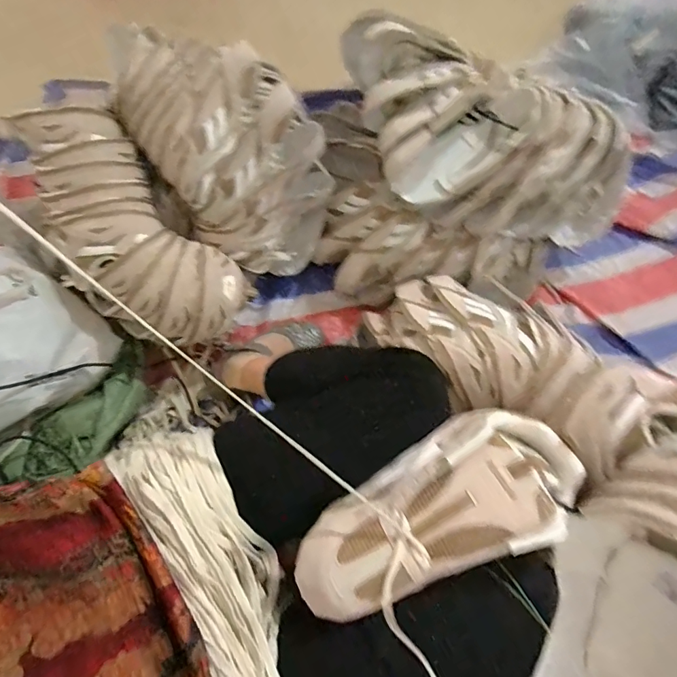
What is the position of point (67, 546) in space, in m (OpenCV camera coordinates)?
(-0.188, 0.143, 0.299)

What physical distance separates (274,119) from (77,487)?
0.53 metres

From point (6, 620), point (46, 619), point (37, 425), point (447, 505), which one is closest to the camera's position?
point (6, 620)

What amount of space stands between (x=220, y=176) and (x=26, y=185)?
0.47m

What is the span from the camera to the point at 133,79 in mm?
654

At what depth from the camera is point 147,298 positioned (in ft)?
2.08

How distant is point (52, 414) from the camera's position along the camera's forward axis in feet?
2.13

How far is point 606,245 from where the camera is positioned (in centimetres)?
92.5

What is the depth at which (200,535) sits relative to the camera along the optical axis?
1.214ft

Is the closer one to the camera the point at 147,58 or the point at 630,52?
the point at 147,58

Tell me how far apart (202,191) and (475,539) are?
574 millimetres

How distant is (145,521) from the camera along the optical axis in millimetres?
363

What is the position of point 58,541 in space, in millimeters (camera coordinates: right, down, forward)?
(-195, 140, 299)

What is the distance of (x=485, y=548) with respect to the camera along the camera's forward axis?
0.37 m

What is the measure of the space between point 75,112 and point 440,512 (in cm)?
72.0

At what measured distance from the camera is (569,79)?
95.2 centimetres

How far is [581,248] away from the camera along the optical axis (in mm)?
912

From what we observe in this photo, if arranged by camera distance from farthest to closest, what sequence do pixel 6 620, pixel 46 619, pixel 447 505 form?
1. pixel 447 505
2. pixel 46 619
3. pixel 6 620

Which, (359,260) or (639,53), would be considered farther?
(639,53)

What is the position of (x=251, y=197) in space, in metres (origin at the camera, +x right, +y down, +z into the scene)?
(-0.134, -0.215, 0.671)

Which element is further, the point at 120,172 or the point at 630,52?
the point at 630,52

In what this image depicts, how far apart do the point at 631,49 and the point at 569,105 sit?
1.839ft

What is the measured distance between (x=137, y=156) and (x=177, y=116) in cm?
9.4
